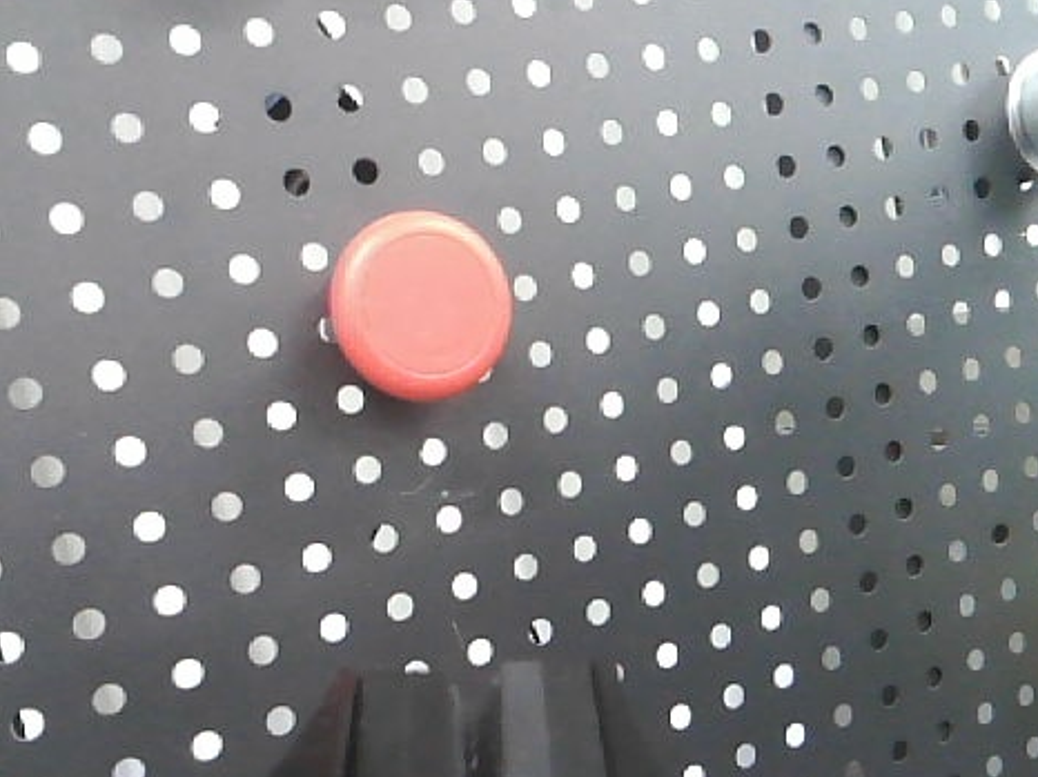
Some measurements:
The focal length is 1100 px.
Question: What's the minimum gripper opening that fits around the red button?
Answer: My estimate is 1.6 inches.

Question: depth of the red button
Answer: It's about 9.1 inches away.

